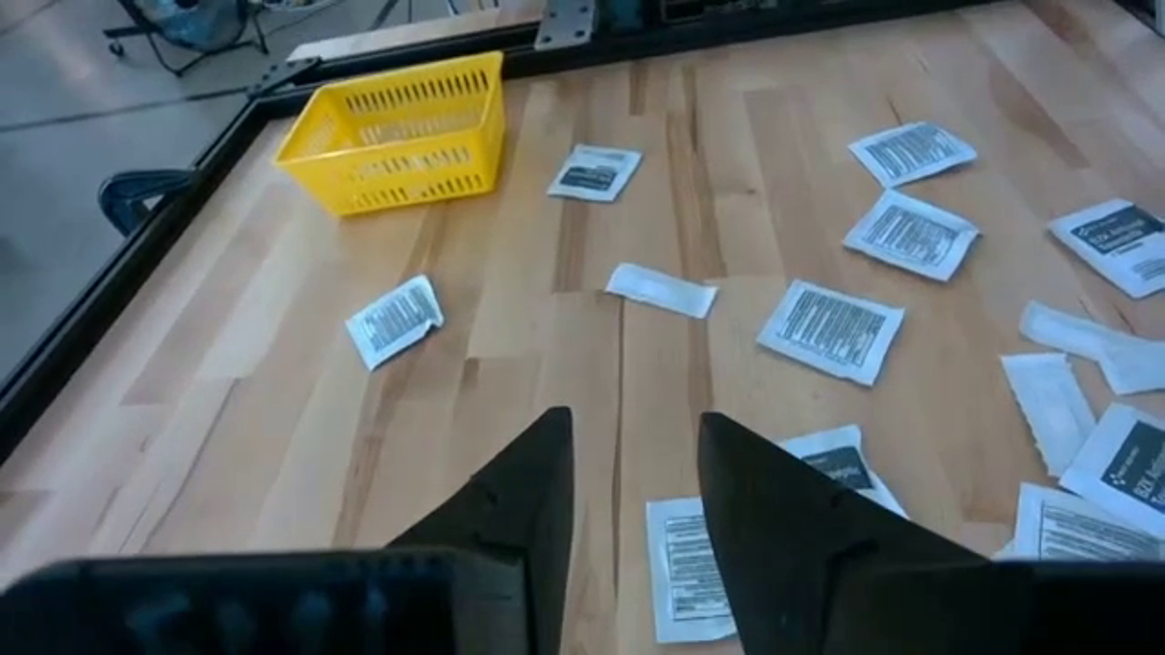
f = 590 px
The white packet at (830, 330) less wide than 3 cm?
No.
How far away does the white packet at (830, 330) sit from the point where this was shot? Answer in cm.
Approximately 28.8 cm.
